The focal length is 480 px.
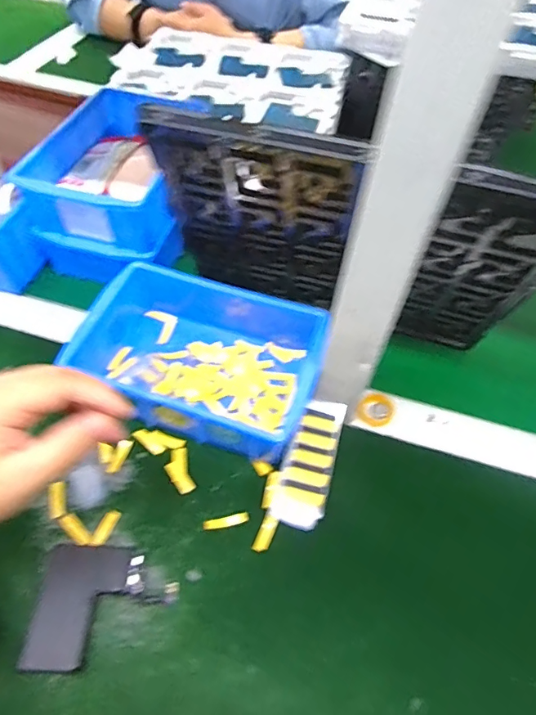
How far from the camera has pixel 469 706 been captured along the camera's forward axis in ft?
1.029

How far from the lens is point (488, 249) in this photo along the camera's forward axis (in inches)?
13.12

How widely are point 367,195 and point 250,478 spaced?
9.55 inches

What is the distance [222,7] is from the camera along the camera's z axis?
832 mm

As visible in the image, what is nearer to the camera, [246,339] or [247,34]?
[246,339]

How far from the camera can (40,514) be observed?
0.370 m

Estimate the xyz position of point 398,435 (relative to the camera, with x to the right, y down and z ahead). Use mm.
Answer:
(116, 70, 426)

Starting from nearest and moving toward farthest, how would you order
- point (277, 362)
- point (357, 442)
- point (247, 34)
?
point (357, 442) < point (277, 362) < point (247, 34)

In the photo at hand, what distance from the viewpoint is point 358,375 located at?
375 millimetres

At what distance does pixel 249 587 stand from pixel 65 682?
13.1 cm

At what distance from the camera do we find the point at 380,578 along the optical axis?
0.355 metres

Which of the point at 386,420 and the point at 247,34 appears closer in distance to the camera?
the point at 386,420

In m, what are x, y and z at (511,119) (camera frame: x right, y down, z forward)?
(0.335, -0.328, 0.657)

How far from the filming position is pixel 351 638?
332 millimetres

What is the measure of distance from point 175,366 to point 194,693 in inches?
10.04

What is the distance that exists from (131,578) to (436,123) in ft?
1.108

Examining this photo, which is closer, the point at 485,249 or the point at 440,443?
the point at 485,249

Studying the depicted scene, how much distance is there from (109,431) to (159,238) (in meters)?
0.255

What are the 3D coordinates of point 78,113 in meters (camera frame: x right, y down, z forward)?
(-0.201, -0.259, 0.507)

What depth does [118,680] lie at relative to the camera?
0.311m

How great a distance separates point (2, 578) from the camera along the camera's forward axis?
34.4 cm

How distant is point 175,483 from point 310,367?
5.74 inches

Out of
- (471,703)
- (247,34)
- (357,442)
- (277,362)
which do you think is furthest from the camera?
(247,34)
